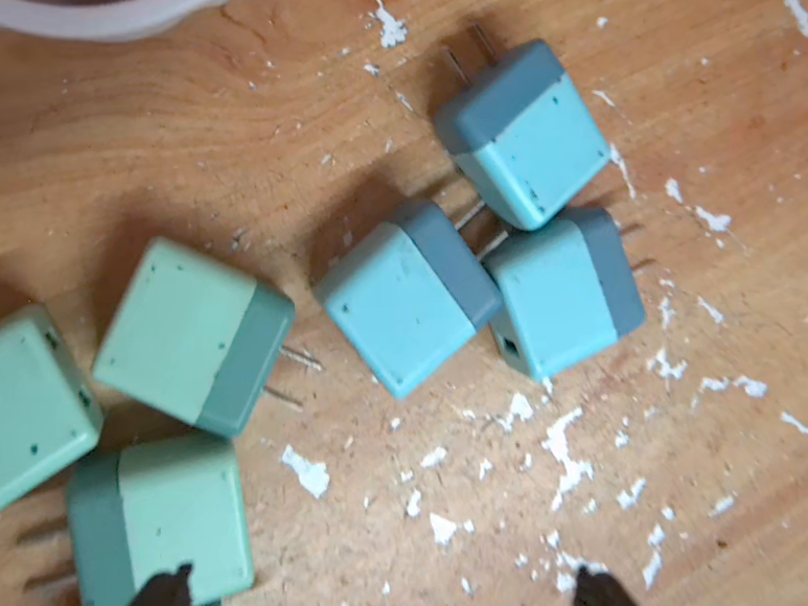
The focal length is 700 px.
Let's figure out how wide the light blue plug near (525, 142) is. Best guess: 0.044m.
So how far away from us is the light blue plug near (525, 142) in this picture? Somewhere near 0.224m.
